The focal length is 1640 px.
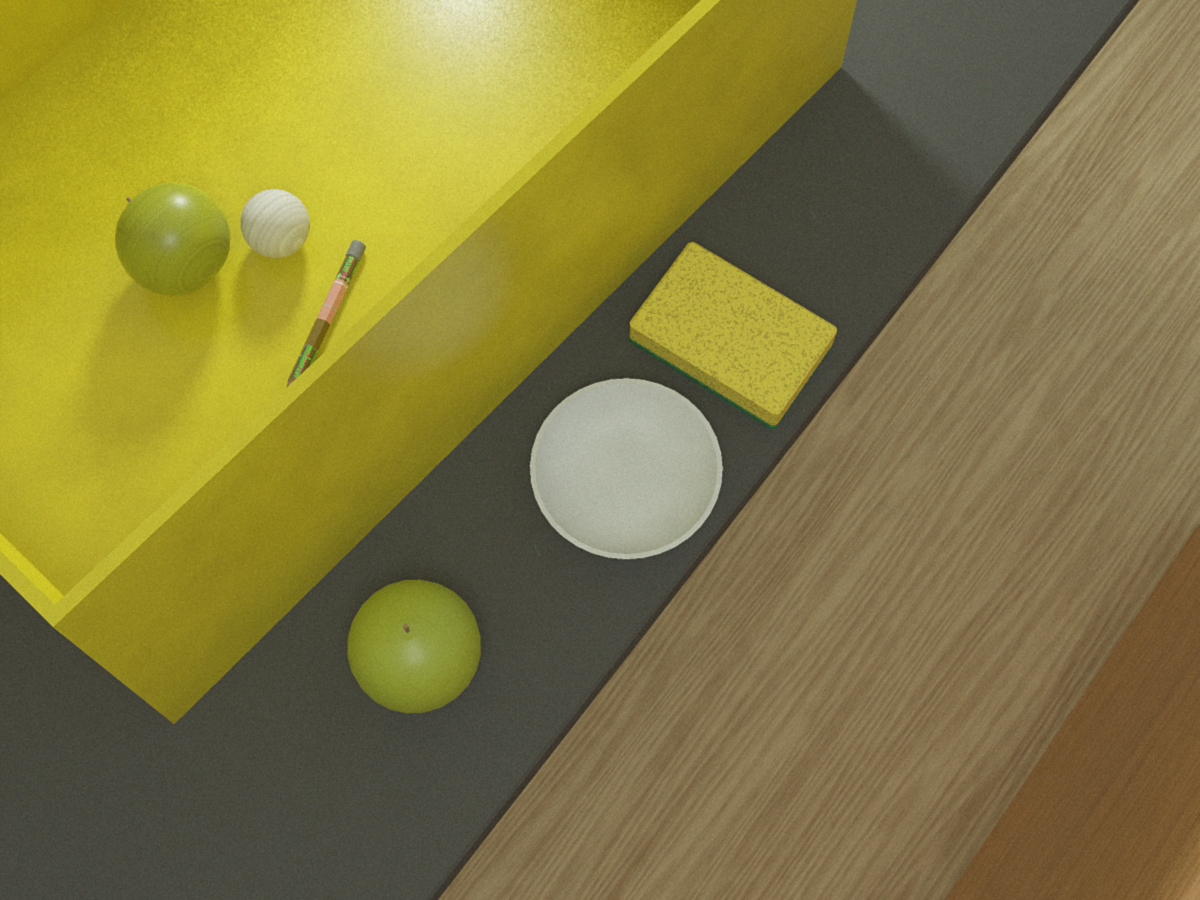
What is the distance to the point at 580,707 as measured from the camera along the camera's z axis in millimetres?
943

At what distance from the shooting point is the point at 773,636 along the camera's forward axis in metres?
1.733

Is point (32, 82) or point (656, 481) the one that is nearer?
point (656, 481)

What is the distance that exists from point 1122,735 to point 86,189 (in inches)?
34.29

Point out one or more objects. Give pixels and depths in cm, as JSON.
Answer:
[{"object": "sponge", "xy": [732, 335], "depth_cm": 99.5}, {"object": "ball", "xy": [275, 223], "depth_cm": 100.5}]

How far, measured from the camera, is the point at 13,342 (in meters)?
1.021

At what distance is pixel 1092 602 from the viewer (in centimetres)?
174.5

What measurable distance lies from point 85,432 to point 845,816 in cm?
95.5

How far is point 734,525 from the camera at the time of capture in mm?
1777

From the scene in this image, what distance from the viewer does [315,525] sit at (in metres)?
0.902

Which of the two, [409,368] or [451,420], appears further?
[451,420]

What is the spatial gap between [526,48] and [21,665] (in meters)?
0.509

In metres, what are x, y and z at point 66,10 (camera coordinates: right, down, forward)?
(-0.350, -0.289, 1.074)

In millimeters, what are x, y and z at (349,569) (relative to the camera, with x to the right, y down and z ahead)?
(-149, 71, 971)

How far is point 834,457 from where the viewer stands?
180.5 centimetres

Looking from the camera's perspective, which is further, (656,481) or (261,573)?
(656,481)

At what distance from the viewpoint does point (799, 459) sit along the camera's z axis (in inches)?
71.03

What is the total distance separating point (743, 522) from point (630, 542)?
0.825 metres
